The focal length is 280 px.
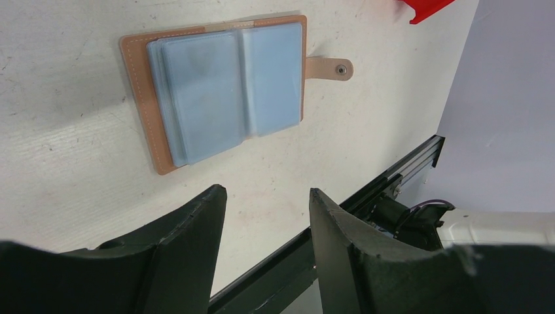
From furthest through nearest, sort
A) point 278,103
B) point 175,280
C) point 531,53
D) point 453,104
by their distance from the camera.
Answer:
point 453,104
point 531,53
point 278,103
point 175,280

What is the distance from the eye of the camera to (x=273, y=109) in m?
0.267

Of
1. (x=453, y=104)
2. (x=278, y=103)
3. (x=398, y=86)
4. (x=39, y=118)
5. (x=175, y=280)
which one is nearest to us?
(x=175, y=280)

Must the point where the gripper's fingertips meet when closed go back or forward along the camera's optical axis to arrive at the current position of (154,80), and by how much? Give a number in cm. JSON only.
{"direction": "forward", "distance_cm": 4.0}

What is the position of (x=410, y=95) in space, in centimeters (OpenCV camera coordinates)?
(23.7, -11.4, 49.6)

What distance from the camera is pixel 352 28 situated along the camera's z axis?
317 mm

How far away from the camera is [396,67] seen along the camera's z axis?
1.382 ft

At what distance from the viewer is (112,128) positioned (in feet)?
0.629

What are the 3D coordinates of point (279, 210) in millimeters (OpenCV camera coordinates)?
(5, 64, 368)

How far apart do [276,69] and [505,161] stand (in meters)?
0.644

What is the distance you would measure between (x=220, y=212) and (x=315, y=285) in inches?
18.65

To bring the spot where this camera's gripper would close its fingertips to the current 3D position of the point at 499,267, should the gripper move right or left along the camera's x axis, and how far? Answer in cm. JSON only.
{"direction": "right", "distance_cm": 3.0}

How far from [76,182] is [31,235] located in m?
0.044

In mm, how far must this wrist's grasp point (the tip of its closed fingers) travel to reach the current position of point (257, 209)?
192

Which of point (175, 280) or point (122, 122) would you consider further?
point (122, 122)

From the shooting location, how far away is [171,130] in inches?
8.30

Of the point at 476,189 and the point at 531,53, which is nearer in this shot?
the point at 531,53

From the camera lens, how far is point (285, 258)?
430 millimetres

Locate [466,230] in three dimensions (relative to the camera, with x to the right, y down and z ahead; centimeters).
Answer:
(29.1, 10.7, 42.7)

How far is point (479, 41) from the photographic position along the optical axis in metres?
0.574

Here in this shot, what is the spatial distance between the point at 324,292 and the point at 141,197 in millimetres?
180

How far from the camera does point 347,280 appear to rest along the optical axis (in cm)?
6.9

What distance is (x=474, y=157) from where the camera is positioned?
675 mm

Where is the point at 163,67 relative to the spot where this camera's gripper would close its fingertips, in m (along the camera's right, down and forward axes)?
(-0.070, -0.079, 0.039)

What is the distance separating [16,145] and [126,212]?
8.6 centimetres

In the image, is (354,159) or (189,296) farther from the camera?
(354,159)

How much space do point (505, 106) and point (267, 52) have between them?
0.602 metres
